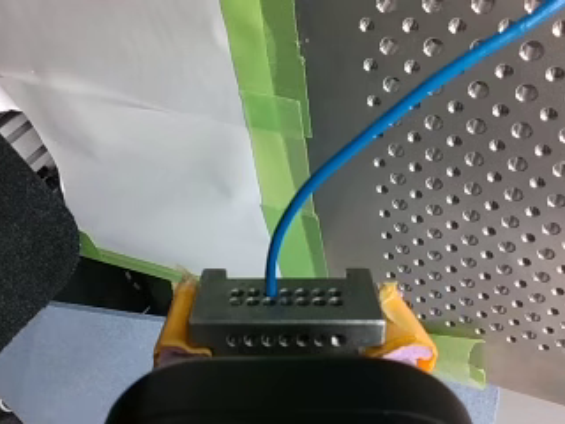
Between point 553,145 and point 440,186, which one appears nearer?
point 553,145

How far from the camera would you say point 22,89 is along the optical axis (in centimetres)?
45.4

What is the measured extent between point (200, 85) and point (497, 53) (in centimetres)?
17.0

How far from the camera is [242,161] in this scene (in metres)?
0.35

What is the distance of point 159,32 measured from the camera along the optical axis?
313 millimetres

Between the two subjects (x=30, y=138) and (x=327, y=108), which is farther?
(x=30, y=138)

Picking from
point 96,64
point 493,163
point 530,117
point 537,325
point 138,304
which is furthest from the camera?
point 138,304

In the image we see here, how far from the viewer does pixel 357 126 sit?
11.39 inches

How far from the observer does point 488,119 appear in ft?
0.83

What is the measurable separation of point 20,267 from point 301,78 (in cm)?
37.6

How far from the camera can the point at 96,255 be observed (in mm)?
585

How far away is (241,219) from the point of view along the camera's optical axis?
0.40 meters

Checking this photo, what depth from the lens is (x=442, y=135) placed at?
0.27 meters

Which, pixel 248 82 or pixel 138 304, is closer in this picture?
pixel 248 82

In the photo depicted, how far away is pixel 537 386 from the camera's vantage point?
38.4cm

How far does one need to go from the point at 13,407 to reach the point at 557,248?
2.410 ft

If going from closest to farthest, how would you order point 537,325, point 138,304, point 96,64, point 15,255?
point 537,325
point 96,64
point 15,255
point 138,304

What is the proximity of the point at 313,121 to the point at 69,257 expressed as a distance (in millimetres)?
365

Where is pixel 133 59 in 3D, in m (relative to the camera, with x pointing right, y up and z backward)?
(-0.096, 0.098, -0.344)

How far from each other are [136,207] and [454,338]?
28.6cm

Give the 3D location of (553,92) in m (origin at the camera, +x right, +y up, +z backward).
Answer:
(0.115, 0.051, -0.231)

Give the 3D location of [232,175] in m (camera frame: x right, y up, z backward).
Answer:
(-0.035, 0.025, -0.369)

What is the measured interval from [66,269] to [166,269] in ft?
0.37
